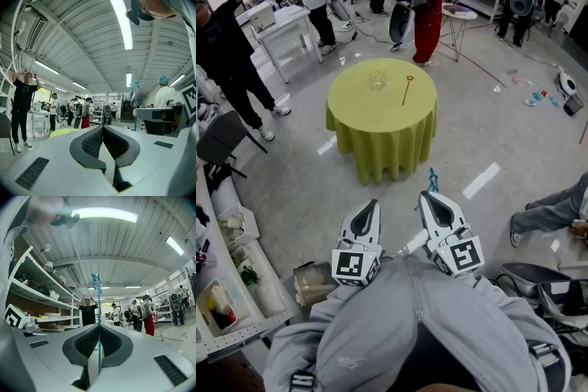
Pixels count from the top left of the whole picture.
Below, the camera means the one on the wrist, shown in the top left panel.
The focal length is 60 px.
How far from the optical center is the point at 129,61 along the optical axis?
1.800 meters

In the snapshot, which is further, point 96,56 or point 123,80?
point 123,80

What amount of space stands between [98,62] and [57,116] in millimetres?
2744

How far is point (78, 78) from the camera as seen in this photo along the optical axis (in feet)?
11.627

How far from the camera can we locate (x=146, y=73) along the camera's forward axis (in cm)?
191.2

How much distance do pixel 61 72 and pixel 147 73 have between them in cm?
419.1

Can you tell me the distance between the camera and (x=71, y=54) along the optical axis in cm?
176.4

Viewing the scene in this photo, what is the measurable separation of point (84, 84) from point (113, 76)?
7.631 ft

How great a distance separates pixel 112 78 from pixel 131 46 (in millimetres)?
2198

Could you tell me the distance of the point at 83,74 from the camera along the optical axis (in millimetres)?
3088

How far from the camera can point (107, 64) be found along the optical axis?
7.030 ft

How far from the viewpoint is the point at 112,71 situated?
2541 mm

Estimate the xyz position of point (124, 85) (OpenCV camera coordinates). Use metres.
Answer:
(1.880, -0.889, 3.802)

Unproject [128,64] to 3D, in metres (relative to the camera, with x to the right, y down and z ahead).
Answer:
(1.196, -1.360, 1.927)

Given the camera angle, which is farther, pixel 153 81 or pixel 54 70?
pixel 153 81

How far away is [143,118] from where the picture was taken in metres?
0.117

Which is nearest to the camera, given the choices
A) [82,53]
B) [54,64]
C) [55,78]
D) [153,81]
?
[82,53]
